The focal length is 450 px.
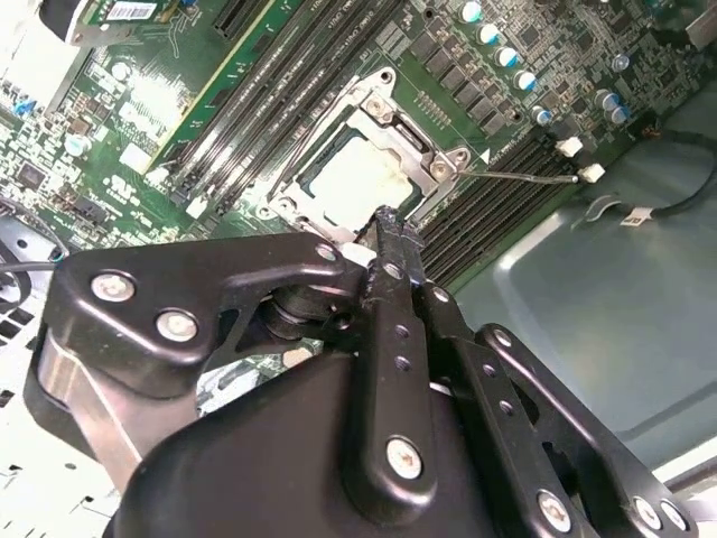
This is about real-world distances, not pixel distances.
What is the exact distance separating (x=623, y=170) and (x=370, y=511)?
0.23 meters

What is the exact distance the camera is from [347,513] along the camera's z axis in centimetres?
5.8

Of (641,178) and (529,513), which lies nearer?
(529,513)

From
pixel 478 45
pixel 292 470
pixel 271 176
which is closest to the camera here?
pixel 292 470

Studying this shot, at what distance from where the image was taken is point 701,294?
16.3cm

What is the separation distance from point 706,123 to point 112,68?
0.27m

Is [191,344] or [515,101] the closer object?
[191,344]

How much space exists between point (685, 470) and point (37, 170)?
30.0 centimetres

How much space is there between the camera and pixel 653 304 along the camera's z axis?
0.18 meters

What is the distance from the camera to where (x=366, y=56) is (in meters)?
0.20

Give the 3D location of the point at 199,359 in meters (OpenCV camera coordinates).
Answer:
(-0.024, 0.014, 0.068)

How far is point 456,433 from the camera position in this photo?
8.1 centimetres

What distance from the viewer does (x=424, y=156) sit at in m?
0.23

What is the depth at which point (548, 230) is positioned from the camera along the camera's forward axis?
250 mm

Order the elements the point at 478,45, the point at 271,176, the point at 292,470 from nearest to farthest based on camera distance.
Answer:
the point at 292,470, the point at 478,45, the point at 271,176

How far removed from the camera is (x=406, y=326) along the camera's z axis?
9.5cm

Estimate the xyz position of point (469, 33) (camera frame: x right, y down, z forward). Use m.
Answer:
(0.052, -0.107, 0.201)

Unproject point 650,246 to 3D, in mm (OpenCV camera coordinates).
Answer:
(129, -9, 193)

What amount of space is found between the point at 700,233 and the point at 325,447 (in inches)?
7.32

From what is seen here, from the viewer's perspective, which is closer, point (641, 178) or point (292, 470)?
point (292, 470)

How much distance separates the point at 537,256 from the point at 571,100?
0.267 feet

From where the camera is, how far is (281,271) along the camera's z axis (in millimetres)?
97

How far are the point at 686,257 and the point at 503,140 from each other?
0.10 metres
